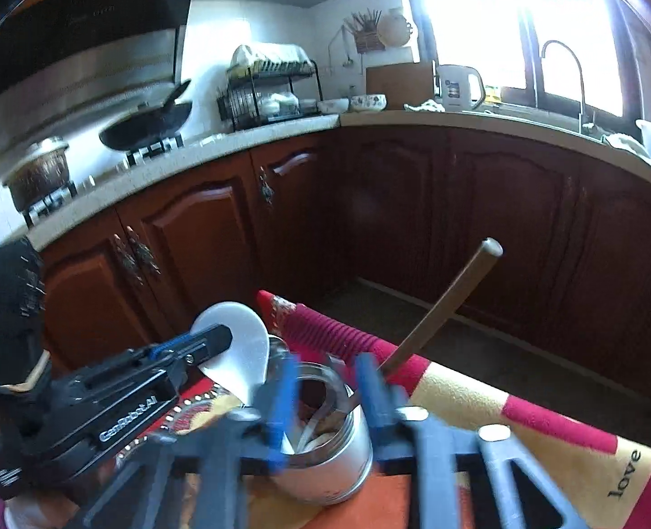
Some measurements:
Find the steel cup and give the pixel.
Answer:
(326, 444)
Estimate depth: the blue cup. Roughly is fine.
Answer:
I can't answer that: there isn't a blue cup in the photo.
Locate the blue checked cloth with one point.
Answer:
I don't see any blue checked cloth in this image.
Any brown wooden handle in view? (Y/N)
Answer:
Y.
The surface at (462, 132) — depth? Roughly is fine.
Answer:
The camera sees the surface at (462, 132) at a depth of 27 in.
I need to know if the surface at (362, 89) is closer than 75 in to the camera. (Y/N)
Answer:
Y.
